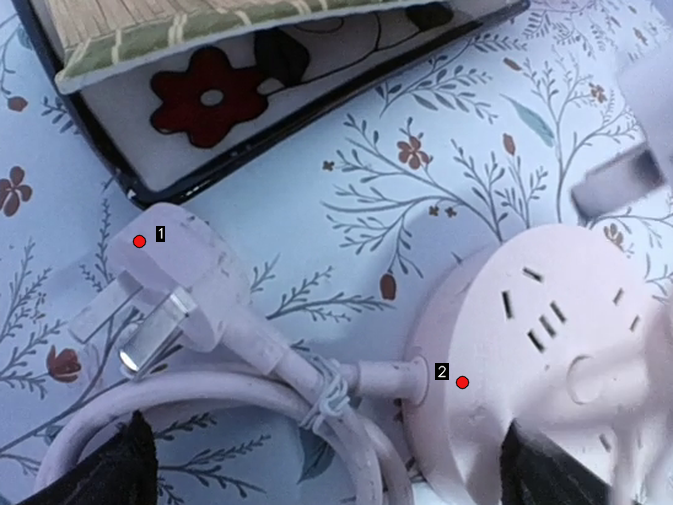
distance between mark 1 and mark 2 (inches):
3.3
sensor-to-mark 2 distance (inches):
3.9
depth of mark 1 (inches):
3.4
